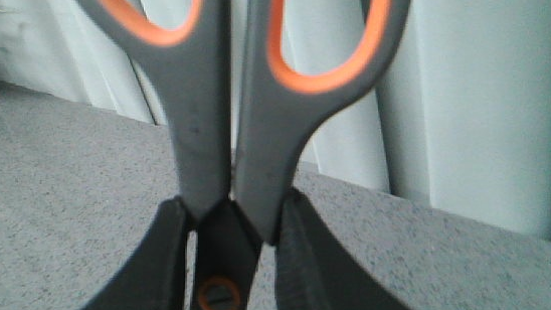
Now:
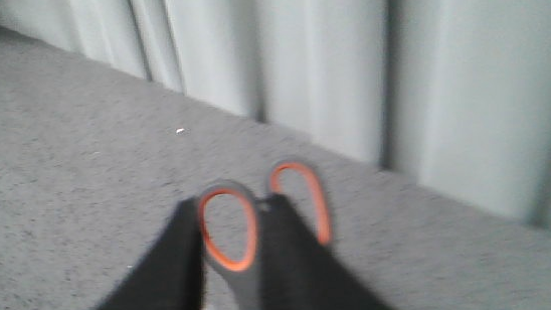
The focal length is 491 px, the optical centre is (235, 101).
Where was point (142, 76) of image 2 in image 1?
[146, 121]
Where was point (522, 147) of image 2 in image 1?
[525, 160]
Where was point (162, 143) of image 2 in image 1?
[170, 186]
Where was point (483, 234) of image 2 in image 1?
[497, 251]
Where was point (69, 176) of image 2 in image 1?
[81, 228]
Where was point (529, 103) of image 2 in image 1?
[525, 115]
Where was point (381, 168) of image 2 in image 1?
[389, 192]
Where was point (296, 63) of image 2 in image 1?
hidden
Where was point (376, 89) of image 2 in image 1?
[374, 113]
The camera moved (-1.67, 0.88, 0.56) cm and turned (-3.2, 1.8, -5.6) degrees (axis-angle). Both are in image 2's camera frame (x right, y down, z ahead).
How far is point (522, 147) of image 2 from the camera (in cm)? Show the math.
Match in image 1: (525, 160)
Lens distortion: small
With the camera's turn undone = (525, 160) rotated by (3.2, -1.8, 5.6) degrees = (497, 158)
Parallax in x = 497 - 522 = -25 px
Pixels from centre = 497 - 235 = 262 px
Depth = (focal length * move right - pixels from centre * move ahead) / parallax = (491 * (-1.67) - 262 * 0.56) / (-25) = (-819.97 - 146.72) / (-25) = -966.69 / (-25) = 38.7 cm
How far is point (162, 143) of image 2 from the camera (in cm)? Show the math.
Match in image 1: (170, 186)
Lens distortion: small
With the camera's turn undone = (170, 186) rotated by (3.2, -1.8, 5.6) degrees = (148, 151)
Parallax in x = 148 - 162 = -14 px
Pixels from centre = 148 - 235 = -87 px
Depth = (focal length * move right - pixels from centre * move ahead) / parallax = (491 * (-1.67) - (-87) * 0.56) / (-14) = (-819.97 - (-48.72)) / (-14) = -771.25 / (-14) = 55.1 cm
